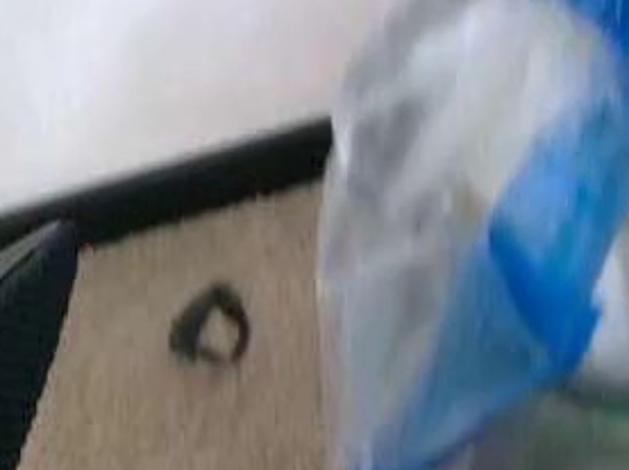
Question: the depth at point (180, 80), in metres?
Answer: Point (180, 80) sits about 0.601 m away.

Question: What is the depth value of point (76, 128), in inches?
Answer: Point (76, 128) sits about 23.6 in away.

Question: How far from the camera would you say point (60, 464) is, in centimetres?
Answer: 54.6 cm or so.

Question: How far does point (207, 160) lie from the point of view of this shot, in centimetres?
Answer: Maybe 64.5 cm.

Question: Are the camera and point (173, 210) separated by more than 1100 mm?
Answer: no

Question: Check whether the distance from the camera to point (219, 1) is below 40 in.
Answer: yes

